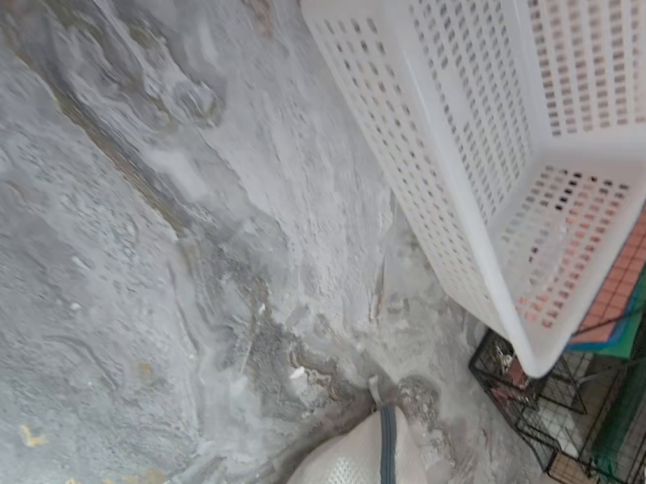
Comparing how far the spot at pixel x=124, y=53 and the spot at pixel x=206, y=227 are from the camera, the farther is the spot at pixel x=206, y=227.
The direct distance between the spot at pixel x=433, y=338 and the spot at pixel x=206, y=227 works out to 10.3 in.
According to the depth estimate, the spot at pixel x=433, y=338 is 16.3 in from the camera.
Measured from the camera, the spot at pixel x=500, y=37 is 15.0 in away.
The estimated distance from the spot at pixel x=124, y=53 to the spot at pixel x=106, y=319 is 4.8 in.
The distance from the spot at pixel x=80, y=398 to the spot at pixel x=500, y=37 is 15.7 in.
